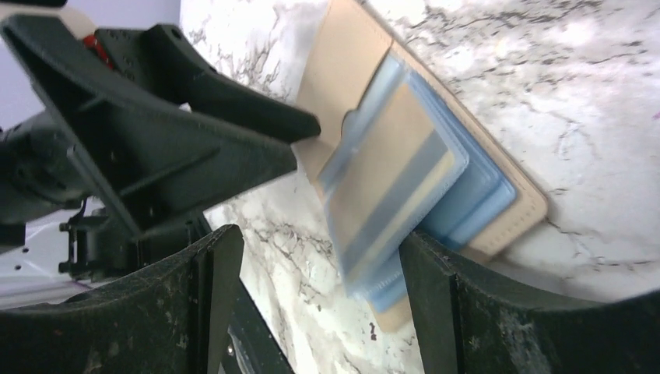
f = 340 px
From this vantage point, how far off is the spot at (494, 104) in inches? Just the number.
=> 4.9
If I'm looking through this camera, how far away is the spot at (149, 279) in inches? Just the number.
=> 3.4
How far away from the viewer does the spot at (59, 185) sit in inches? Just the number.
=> 7.5
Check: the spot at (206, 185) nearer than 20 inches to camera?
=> Yes.
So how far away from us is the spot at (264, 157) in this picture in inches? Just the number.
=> 6.0
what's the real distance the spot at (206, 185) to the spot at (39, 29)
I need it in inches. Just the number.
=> 3.4
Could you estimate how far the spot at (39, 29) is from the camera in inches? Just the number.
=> 5.2
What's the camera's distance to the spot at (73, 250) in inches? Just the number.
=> 14.9
